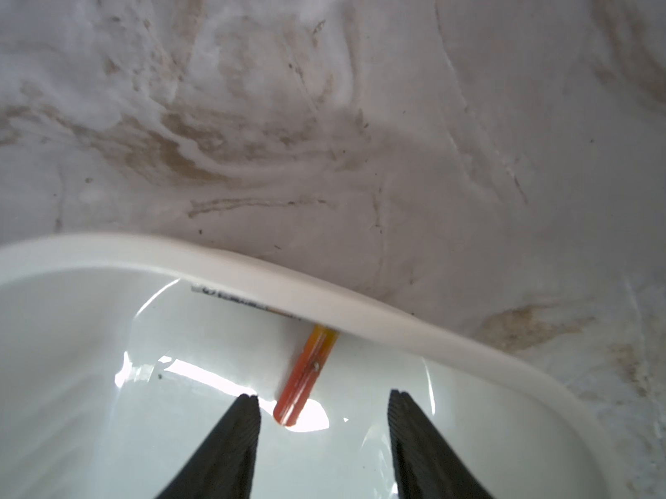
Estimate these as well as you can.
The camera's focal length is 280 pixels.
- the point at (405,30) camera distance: 11 cm.
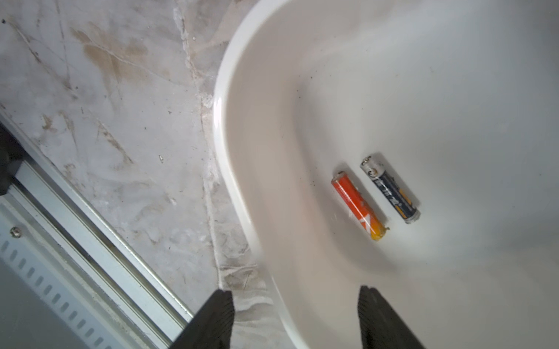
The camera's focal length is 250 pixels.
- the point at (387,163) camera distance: 14 cm.
